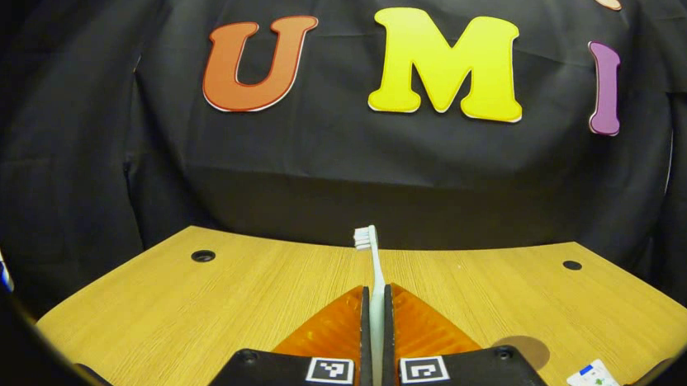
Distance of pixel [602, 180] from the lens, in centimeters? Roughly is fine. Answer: Approximately 44 cm.
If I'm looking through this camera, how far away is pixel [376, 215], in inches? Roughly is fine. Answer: Approximately 21 in.
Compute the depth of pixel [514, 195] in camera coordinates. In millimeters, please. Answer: Approximately 489 mm.
